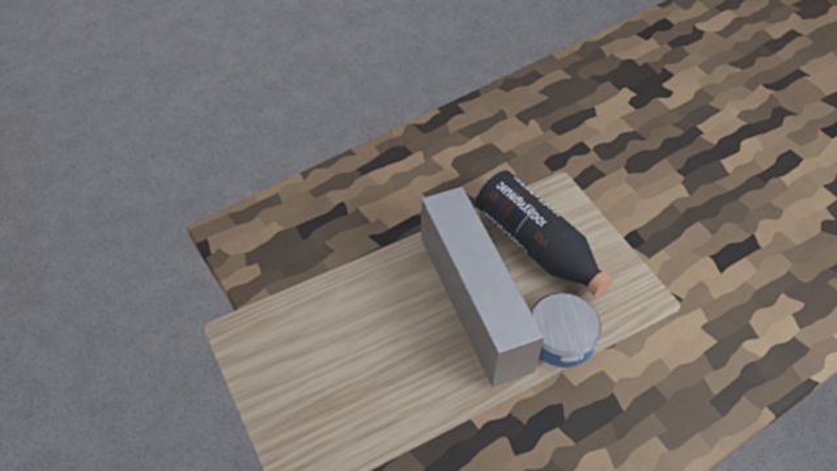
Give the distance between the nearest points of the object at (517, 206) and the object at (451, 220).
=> about 2.8cm
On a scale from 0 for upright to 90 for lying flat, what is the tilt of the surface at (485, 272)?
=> about 90 deg
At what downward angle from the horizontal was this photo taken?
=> about 53 deg
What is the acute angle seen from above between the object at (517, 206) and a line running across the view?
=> about 51 deg
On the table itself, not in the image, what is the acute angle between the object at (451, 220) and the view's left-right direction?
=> about 69 deg
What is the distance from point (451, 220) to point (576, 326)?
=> about 19.0cm
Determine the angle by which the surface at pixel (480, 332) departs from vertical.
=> about 1 deg
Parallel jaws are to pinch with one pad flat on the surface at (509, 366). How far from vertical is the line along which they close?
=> about 90 deg
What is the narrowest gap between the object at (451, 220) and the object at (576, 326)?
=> about 0.8cm
